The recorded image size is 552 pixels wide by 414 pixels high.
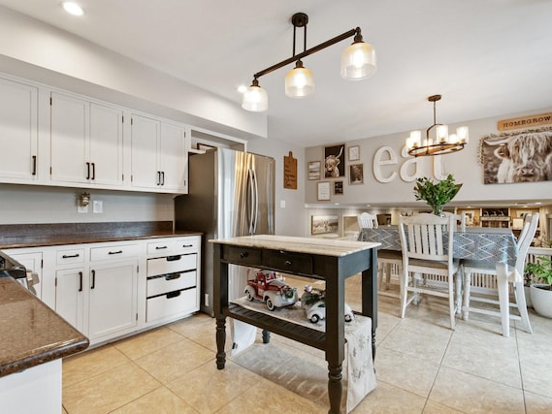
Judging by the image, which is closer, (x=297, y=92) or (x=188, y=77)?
(x=297, y=92)

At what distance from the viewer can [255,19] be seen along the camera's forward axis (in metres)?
1.91

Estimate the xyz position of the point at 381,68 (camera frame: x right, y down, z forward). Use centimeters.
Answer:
(96, -126, 248)

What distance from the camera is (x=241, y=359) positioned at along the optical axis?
6.78ft

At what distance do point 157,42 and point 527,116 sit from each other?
426cm

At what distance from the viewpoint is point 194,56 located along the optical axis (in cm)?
237

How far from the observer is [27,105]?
83.4 inches

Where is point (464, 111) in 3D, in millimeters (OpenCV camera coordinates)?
(2388, -1217, 3428)

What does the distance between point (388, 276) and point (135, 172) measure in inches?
128

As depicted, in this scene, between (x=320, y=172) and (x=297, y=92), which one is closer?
(x=297, y=92)

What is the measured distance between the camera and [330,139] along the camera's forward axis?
4833 mm

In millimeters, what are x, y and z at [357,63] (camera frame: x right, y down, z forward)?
(426, -748, 1429)

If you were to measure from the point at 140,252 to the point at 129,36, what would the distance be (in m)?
1.73

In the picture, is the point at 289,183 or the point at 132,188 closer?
the point at 132,188

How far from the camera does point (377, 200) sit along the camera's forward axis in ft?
14.9

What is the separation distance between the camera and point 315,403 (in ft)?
5.18

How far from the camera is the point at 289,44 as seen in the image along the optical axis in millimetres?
2171

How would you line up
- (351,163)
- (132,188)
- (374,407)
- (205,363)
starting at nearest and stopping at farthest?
(374,407) → (205,363) → (132,188) → (351,163)

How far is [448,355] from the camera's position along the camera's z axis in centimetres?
205

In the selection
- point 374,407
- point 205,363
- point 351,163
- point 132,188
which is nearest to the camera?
point 374,407

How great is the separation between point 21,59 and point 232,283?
2466mm

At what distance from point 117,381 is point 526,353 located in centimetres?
293

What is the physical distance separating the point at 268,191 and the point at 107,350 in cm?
217
